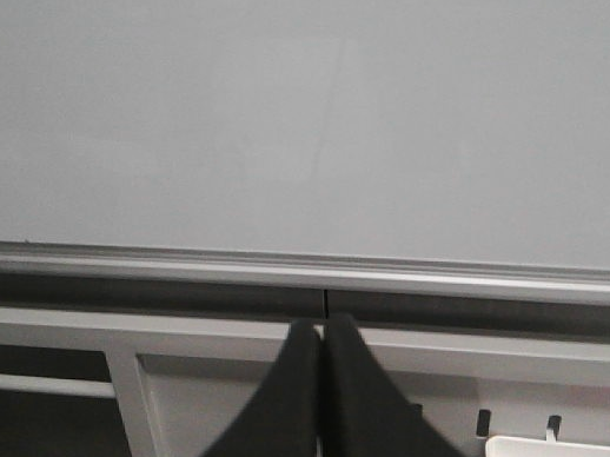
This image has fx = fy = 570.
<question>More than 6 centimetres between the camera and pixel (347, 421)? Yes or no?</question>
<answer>yes</answer>
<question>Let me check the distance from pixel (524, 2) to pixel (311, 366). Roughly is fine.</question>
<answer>20 centimetres</answer>
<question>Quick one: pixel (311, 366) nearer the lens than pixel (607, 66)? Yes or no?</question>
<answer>yes</answer>
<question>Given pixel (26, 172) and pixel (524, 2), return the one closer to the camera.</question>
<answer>pixel (524, 2)</answer>
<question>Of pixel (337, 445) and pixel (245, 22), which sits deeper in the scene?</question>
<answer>pixel (245, 22)</answer>
